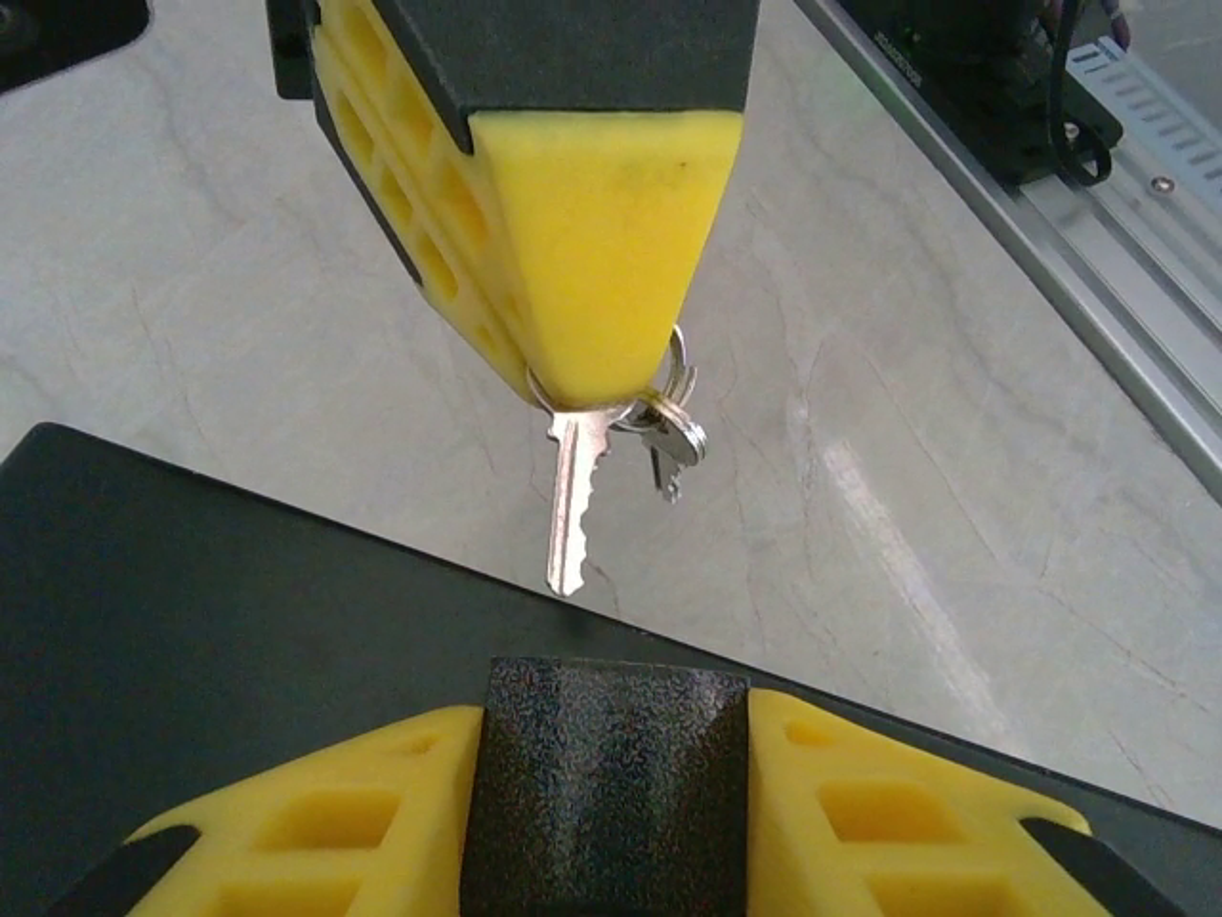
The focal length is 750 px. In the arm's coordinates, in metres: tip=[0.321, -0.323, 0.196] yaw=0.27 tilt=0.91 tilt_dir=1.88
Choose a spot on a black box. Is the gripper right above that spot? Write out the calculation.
Black box: pixel (608, 793)
Going straight down, the gripper lands at: (606, 744)
Error right in the image ≈ 0.000 m
Error up in the image ≈ -0.006 m
Image right, in the arm's axes = (cos(yaw), sin(yaw)) = (cos(0.27), sin(0.27)) = (0.964, 0.267)
Image up, in the arm's axes = (-sin(yaw), cos(yaw)) = (-0.267, 0.964)
Move = error right * image right + error up * image up = 0.000 * (0.964, 0.267) + (-0.006) * (-0.267, 0.964) = (0.002, -0.006) m
Target = tip + move = (0.321, -0.323) + (0.002, -0.006) = (0.323, -0.329) m
Length of the move = sqrt(0.002^2 + (-0.006)^2) = 0.006 m
Lined up (within 0.02 m)? 0.006 < 0.02, so yes
